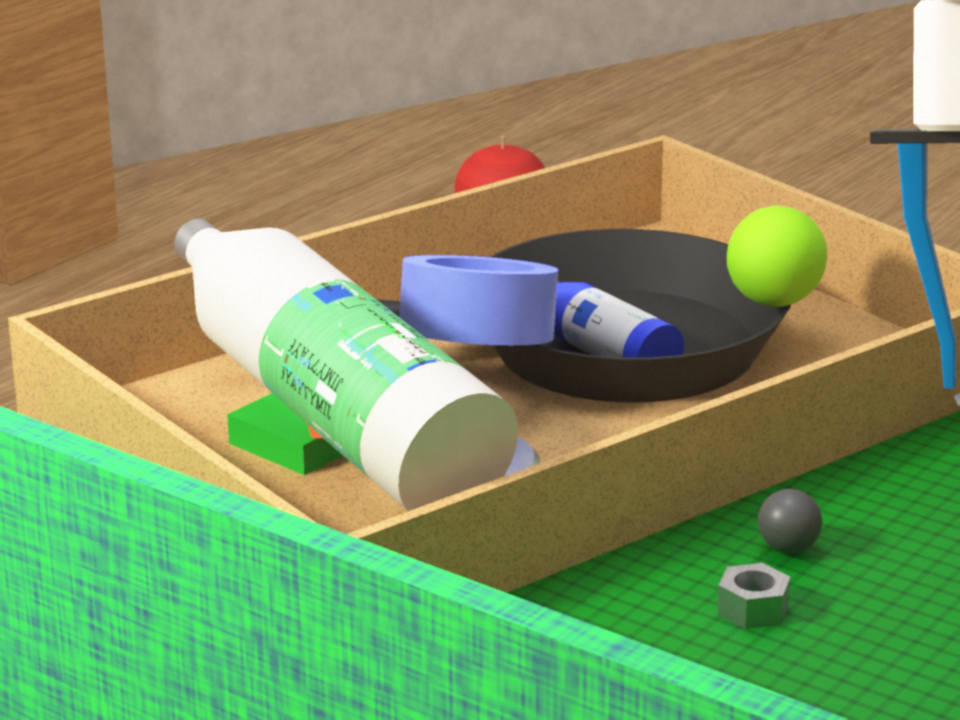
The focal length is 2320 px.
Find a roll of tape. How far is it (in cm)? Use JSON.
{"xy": [479, 299], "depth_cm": 154.3}
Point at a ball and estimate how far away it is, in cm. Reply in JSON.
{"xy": [790, 521], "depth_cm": 142.2}
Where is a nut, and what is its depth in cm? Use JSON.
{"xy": [753, 595], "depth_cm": 136.1}
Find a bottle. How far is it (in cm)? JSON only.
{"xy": [611, 325], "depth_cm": 165.0}
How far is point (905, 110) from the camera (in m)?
5.07
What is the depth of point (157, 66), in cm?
474.5
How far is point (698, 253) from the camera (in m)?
1.79
